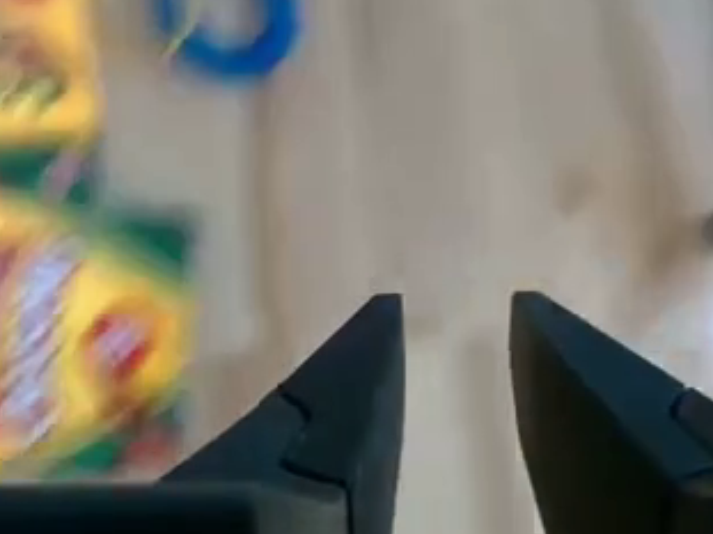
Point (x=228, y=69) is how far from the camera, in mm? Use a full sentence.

Point (x=228, y=69) sits 250 mm from the camera.

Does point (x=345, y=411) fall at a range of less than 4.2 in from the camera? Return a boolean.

true

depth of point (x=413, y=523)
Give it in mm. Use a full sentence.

The camera is separated from point (x=413, y=523) by 239 mm.

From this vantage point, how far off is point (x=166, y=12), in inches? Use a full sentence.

The range from the camera to point (x=166, y=12) is 9.8 in.

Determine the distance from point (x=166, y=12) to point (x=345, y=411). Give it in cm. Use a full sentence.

Taking depth into account, point (x=166, y=12) and point (x=345, y=411) are 21.3 cm apart.

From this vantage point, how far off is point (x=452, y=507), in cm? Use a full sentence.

The camera sees point (x=452, y=507) at a depth of 24.5 cm.

